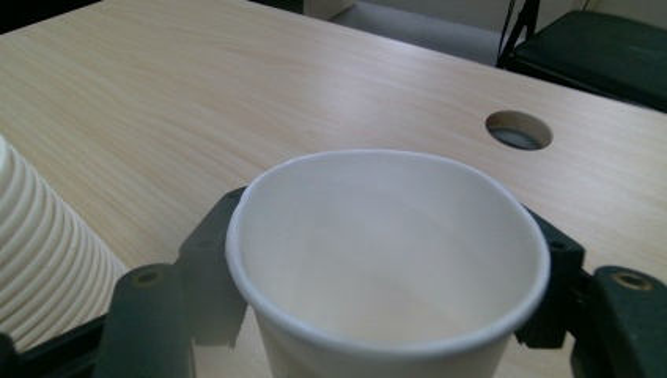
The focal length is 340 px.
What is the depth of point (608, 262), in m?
0.189
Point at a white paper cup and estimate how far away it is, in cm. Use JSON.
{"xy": [387, 255], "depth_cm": 9.6}
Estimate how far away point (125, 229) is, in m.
0.209
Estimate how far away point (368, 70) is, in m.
0.333
